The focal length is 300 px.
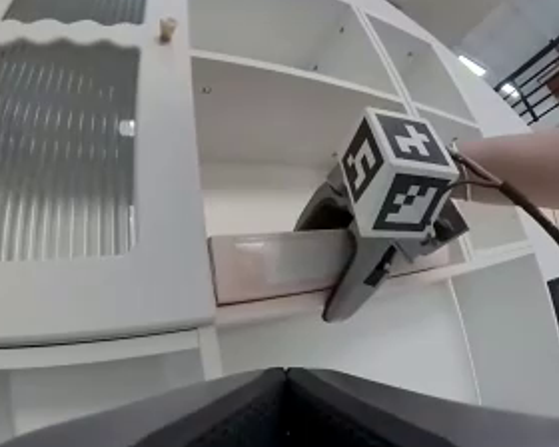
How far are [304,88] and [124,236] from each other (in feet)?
1.098

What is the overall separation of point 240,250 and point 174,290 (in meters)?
0.064

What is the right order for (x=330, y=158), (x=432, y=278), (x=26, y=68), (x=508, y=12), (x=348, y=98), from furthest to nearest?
(x=508, y=12) > (x=330, y=158) > (x=348, y=98) > (x=432, y=278) > (x=26, y=68)

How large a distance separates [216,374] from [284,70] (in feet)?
1.241

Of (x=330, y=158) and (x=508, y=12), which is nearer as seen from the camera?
(x=330, y=158)

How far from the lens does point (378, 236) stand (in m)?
0.228

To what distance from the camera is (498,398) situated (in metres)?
0.592

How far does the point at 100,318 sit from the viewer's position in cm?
19.4

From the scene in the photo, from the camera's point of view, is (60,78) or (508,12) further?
(508,12)

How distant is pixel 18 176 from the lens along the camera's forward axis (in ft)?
0.674

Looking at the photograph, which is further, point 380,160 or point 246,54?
point 246,54

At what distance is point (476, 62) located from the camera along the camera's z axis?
4.435m

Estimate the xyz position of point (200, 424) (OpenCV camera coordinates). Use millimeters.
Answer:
(-21, 53, 70)

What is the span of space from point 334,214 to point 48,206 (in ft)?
0.885

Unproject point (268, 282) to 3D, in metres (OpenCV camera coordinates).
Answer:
(-0.010, 0.051, 0.258)

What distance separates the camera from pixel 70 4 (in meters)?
0.279

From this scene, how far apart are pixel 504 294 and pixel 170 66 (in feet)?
2.592

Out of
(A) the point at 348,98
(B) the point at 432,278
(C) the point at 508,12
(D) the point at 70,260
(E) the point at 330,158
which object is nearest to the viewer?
(D) the point at 70,260

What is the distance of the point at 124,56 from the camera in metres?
0.283

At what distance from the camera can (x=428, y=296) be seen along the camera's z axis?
2.221ft

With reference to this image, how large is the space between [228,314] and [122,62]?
279 mm

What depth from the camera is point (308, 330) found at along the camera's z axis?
0.517 meters

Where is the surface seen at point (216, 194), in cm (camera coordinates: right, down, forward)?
(-11.3, -5.2, 53.3)
